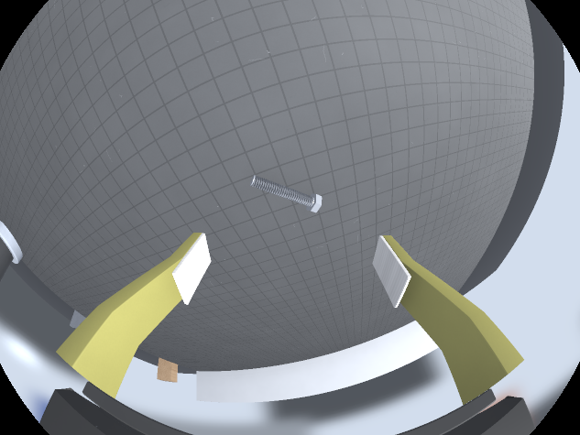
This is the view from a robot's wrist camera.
Question: What's the camera depth reading for the bolt at (x=288, y=193)? Answer in a sentence.
Answer: The distance between the lens and the bolt at (x=288, y=193) is 13.3 cm.

Question: the camera and the point at (x=258, y=51) more than 3.5 cm apart? Write 1 for yes and 0 for no.
Answer: 1

Question: how far away is the point at (x=278, y=291) from the camera in this shot
Answer in a sentence.
Answer: The camera is separated from the point at (x=278, y=291) by 22.1 cm.

Question: distance camera the point at (x=453, y=252)
Answer in a sentence.
Answer: From the lens, the point at (x=453, y=252) is about 25.6 cm away.

Question: Which one's further back, the point at (x=426, y=255) or the point at (x=213, y=277)? Answer in a sentence.
Answer: Depth comparison of the point at (x=426, y=255) and the point at (x=213, y=277): the farther is the point at (x=426, y=255).

